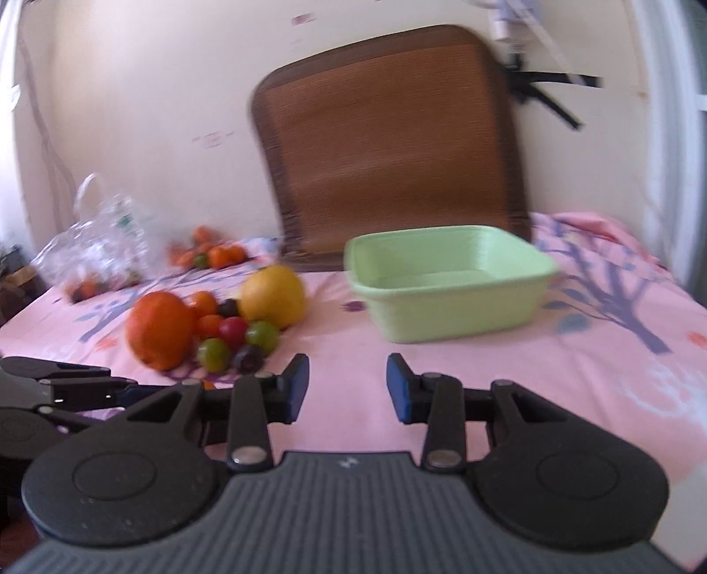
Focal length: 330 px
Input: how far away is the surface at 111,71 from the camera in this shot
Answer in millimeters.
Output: 478 mm
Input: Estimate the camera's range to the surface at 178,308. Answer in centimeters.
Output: 26 cm
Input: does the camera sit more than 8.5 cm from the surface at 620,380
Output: Yes
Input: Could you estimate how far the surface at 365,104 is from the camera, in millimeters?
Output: 421 mm
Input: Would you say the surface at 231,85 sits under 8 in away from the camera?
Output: No
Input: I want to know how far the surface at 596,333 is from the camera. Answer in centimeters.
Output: 22 cm
